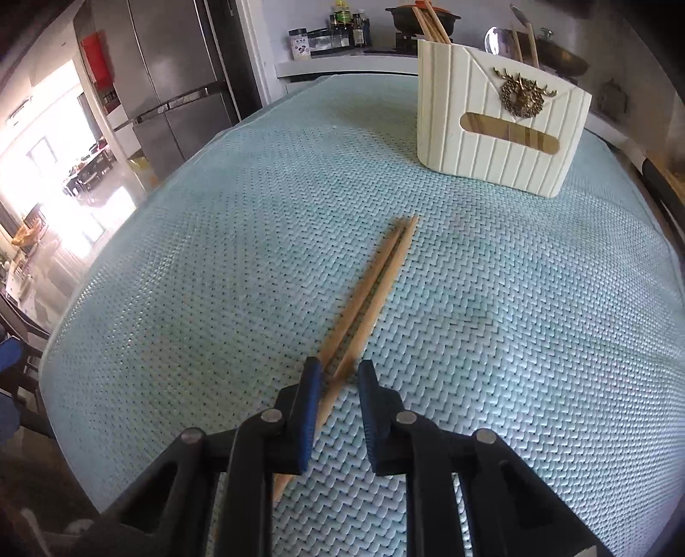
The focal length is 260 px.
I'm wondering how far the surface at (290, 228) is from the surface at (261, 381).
As the crow flies, the surface at (261, 381) to the surface at (290, 228) is 11.3 centimeters.

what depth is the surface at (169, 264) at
In this image, the depth of the surface at (169, 264) is roughly 19.0 centimeters.

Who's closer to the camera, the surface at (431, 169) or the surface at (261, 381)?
The surface at (431, 169) and the surface at (261, 381) differ in depth, and the closer of them is the surface at (261, 381).

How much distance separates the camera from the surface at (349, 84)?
The surface at (349, 84) lies at roughly 43.9 centimeters from the camera.

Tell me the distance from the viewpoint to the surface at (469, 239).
The z-distance from the camera to the surface at (469, 239) is 16.5 centimeters.

